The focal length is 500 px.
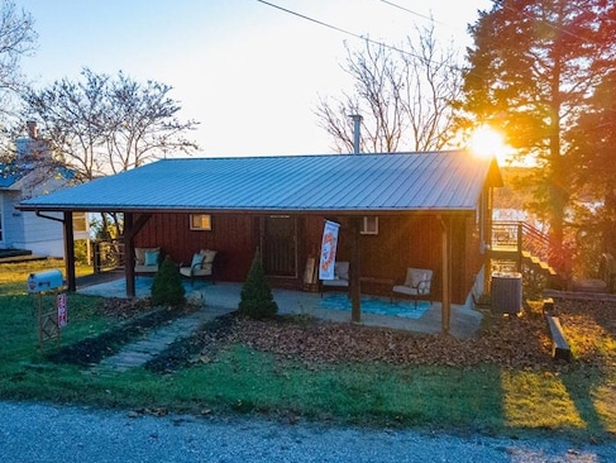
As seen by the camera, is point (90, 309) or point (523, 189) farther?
point (523, 189)

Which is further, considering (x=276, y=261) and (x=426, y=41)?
(x=426, y=41)

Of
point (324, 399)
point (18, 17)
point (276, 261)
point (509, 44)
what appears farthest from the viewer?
point (18, 17)

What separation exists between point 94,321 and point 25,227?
13.6 metres

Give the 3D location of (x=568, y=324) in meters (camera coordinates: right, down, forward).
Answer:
(5.85, 2.09, 11.50)

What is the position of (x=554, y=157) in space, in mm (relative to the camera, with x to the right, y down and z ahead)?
(7906, -2379, 16356)

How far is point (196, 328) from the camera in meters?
9.10

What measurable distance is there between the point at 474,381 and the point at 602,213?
40.4 ft

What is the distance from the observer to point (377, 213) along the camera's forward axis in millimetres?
9060

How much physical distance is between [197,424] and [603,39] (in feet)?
51.7

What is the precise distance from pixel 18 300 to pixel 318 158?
8.68 m

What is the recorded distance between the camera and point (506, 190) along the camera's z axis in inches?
1470

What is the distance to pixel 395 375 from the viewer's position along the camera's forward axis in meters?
6.95

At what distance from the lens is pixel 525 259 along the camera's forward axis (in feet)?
55.5

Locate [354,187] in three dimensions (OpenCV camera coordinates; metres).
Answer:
(0.99, -0.94, 10.72)

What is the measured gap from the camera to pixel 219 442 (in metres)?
4.76

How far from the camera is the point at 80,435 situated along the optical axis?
15.7ft

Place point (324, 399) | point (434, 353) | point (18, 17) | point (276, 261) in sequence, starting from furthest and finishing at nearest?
1. point (18, 17)
2. point (276, 261)
3. point (434, 353)
4. point (324, 399)

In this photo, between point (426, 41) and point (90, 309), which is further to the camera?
point (426, 41)

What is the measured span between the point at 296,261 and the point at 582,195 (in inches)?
435

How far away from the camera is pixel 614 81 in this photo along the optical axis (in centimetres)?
1494

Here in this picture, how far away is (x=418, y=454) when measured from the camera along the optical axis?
15.2 feet

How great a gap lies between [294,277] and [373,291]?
208cm
